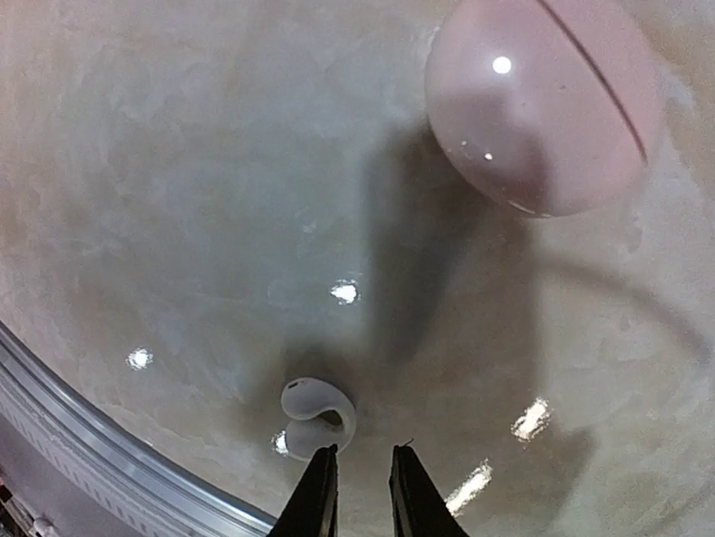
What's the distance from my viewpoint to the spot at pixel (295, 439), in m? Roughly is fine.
0.11 metres.
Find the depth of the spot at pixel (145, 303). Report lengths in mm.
120 millimetres.
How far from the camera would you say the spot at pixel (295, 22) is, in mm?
80 millimetres.
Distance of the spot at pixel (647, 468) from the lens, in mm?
98 millimetres.
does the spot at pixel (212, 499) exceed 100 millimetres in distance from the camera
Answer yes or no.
Yes.
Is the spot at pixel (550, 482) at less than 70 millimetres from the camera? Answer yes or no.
No.
